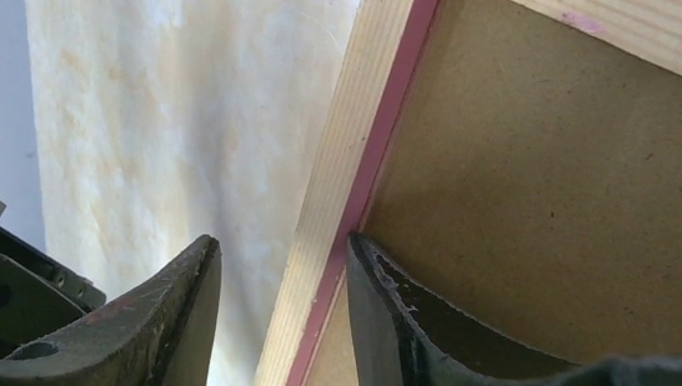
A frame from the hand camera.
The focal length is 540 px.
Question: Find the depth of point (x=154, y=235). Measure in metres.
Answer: 0.304 m

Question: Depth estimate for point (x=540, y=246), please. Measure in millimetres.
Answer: 112 mm

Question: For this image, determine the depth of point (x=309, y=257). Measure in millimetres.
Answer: 161 mm

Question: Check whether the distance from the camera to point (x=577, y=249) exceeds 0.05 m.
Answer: yep

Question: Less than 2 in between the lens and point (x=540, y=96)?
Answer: nope

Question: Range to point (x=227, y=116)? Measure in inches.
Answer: 8.5 in

